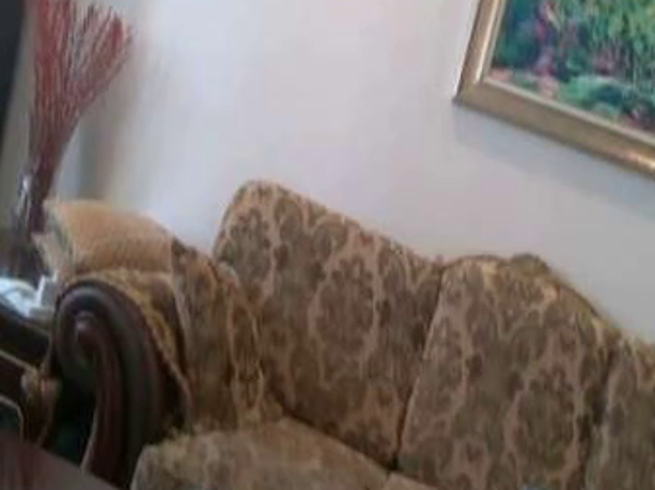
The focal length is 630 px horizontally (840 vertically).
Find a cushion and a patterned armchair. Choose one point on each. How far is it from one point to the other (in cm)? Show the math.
Cushion: at (514, 364), depth ≈ 193.8 cm
Patterned armchair: at (368, 393), depth ≈ 199.6 cm
Difference in the image plane ≈ 45.1 cm
Depth difference = 199.6 − 193.8 = 5.8 cm
Straight-line distance = √(difference in the image plane² + depth difference²) = √(45.1² + 5.8²) = 45.5 cm
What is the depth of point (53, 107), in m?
2.438
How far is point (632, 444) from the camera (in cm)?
184.7
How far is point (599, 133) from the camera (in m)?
2.173
